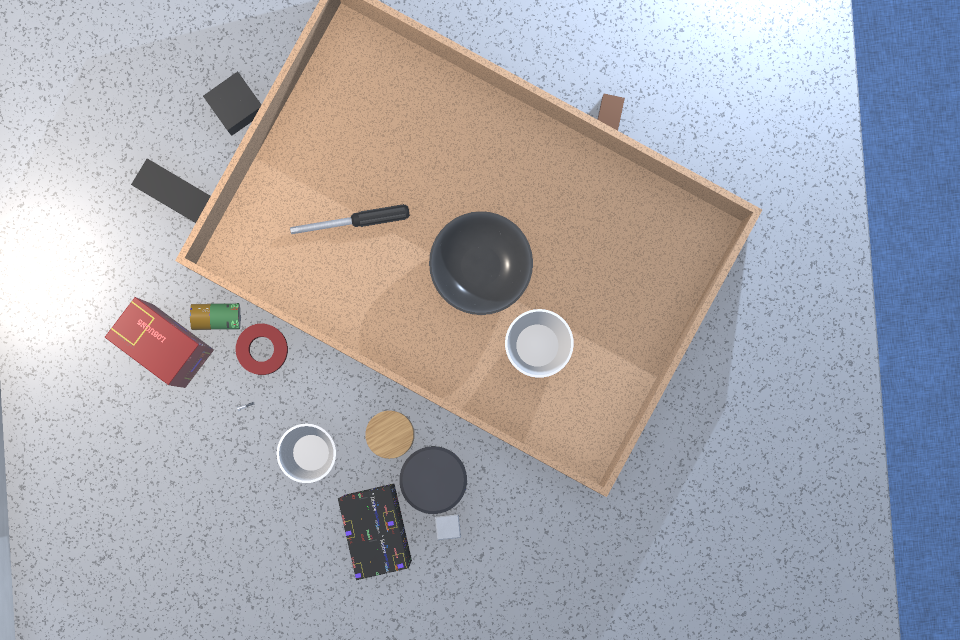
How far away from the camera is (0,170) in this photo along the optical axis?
2.934 metres

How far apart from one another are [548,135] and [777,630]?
27.25 inches

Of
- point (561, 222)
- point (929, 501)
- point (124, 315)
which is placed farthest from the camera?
point (929, 501)

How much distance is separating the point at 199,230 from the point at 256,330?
16.7 cm

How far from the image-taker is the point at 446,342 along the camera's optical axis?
292.4cm

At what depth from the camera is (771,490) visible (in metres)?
2.921

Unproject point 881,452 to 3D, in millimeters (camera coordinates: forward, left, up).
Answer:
(2924, -510, -168)

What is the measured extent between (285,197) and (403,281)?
0.606 feet

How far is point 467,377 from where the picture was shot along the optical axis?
9.588ft

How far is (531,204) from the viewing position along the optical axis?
2.934 metres

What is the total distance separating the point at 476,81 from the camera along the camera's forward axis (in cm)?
294.1

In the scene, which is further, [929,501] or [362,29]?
[929,501]

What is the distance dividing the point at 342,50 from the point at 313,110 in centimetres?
8.5

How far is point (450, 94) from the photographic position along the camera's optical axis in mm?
2940

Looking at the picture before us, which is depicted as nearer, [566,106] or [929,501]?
[566,106]

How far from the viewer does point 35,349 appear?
2.923m

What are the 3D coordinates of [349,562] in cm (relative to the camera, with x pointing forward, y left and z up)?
(291.3, 16.5, -30.7)
